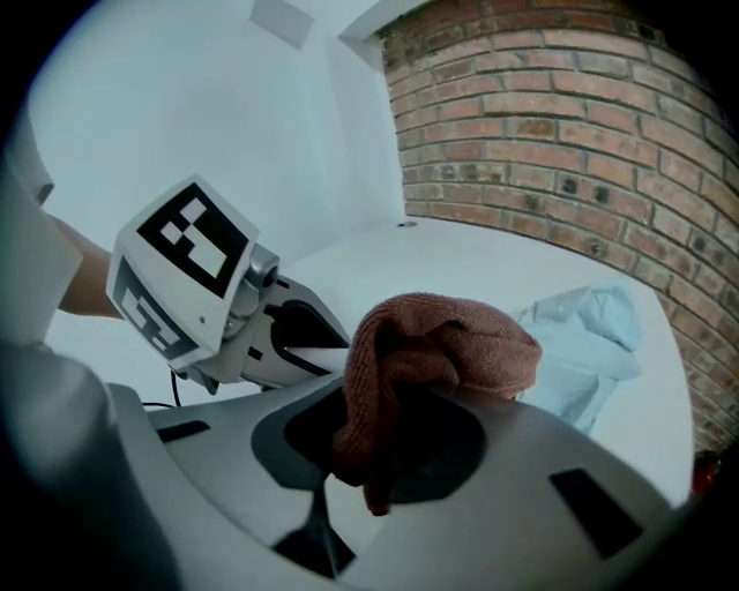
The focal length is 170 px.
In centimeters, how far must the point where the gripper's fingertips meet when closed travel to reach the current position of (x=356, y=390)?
3.0

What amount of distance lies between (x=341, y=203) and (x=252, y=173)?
0.30 m

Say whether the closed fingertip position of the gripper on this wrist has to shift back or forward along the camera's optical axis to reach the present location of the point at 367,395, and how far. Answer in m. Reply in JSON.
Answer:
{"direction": "back", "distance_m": 0.031}

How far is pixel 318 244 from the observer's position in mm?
537

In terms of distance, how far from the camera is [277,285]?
0.502 ft

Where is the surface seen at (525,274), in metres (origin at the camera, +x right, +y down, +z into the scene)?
(0.285, -0.029, 0.256)

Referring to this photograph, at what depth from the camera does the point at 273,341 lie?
123mm

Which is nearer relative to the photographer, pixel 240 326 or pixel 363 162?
pixel 240 326

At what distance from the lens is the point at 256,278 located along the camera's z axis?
11.2 cm

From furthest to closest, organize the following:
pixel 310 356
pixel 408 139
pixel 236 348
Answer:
1. pixel 408 139
2. pixel 310 356
3. pixel 236 348

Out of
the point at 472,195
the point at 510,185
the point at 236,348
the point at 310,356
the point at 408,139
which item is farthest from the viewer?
the point at 408,139

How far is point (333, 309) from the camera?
0.28 metres

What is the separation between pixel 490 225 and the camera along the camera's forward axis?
432 millimetres

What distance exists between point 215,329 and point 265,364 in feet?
0.17

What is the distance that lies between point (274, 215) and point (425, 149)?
1.678 ft

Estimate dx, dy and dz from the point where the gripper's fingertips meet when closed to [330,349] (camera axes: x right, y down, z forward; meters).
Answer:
(-0.034, 0.009, 0.070)

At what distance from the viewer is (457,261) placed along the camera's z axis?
32.7 centimetres

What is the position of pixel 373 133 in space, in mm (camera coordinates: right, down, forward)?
(13, -519, 464)

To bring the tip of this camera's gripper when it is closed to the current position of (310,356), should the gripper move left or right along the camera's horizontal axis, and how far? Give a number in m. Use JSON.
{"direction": "left", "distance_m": 0.054}

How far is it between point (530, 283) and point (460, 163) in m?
0.39

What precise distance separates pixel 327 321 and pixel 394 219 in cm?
56.5

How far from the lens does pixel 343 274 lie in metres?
0.36

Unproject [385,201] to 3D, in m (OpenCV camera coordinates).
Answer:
(0.056, -0.326, 0.599)

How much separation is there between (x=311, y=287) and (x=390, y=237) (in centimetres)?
27.4

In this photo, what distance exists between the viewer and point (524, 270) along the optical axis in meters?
0.27

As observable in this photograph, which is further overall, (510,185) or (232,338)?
(510,185)

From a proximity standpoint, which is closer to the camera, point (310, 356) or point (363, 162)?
point (310, 356)
